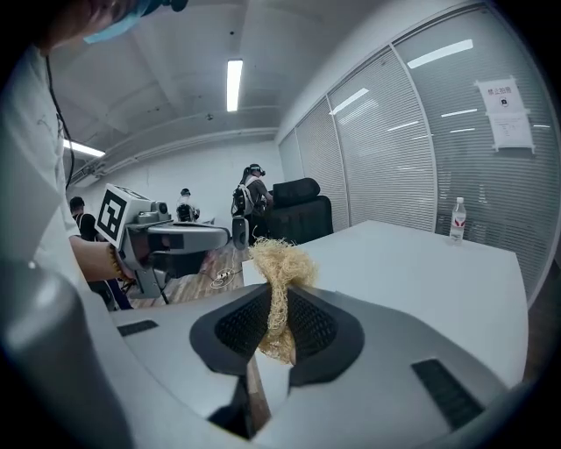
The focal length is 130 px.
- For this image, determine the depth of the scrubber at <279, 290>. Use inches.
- 4 inches
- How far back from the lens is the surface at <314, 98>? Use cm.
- 153 centimeters
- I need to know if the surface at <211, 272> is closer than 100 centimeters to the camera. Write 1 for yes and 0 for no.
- 0
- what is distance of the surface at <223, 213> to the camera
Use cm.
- 312 centimeters
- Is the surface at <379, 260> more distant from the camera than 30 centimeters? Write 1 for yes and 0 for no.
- 1
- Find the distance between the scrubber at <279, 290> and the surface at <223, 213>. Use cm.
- 337 centimeters
